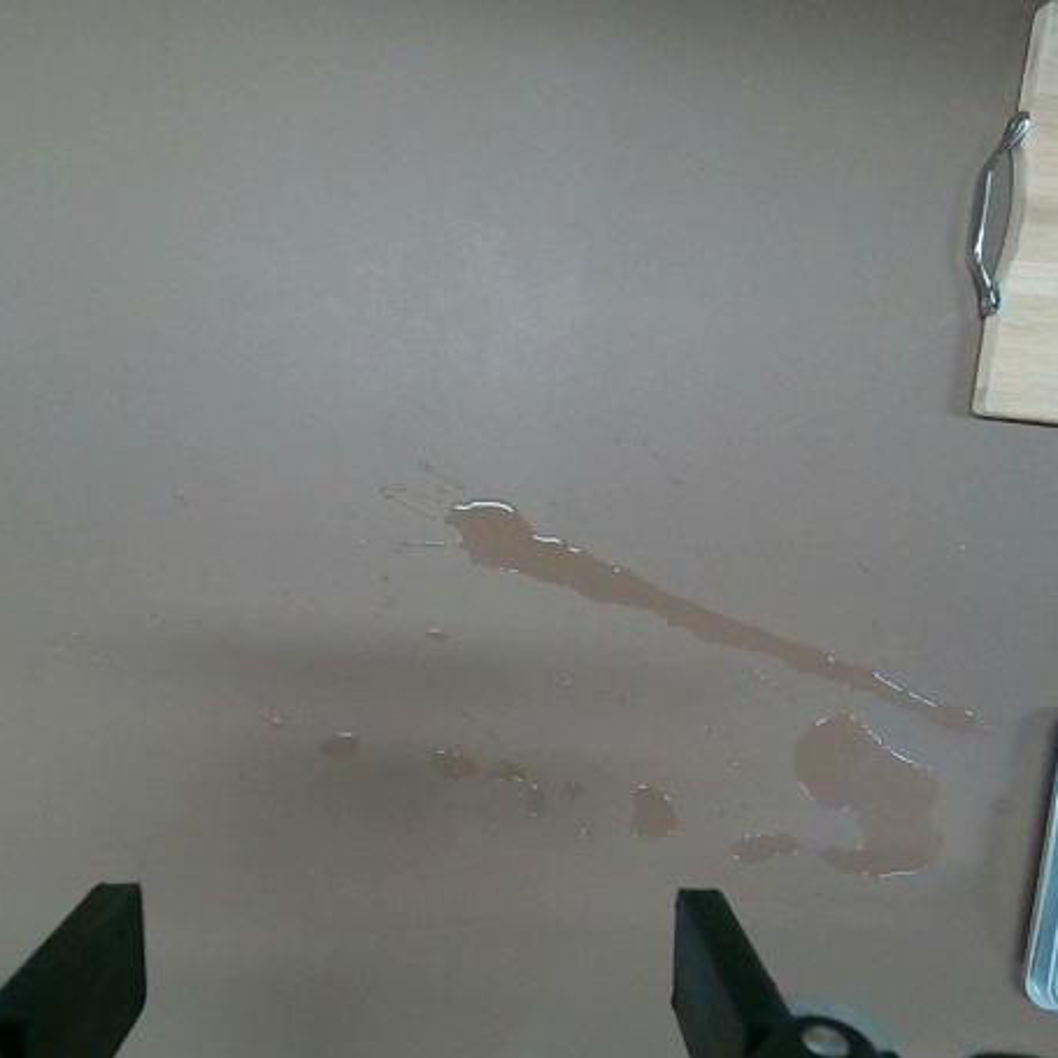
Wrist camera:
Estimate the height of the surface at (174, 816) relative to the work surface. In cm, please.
0
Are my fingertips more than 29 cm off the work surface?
yes
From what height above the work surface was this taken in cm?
56
